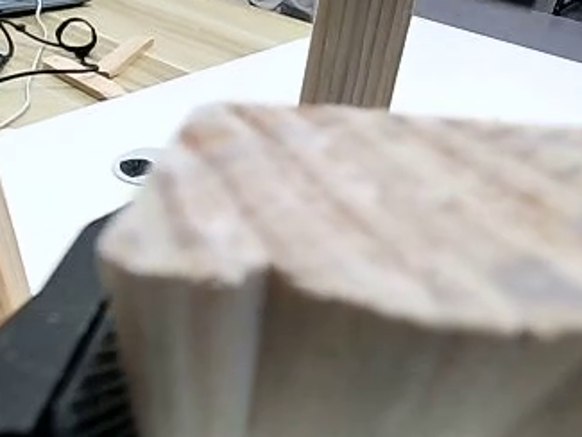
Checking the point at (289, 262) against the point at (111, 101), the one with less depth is the point at (289, 262).
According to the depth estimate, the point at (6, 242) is 21.7 cm from the camera.
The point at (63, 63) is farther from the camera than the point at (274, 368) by 57.6 cm.
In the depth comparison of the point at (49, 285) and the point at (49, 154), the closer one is the point at (49, 285).
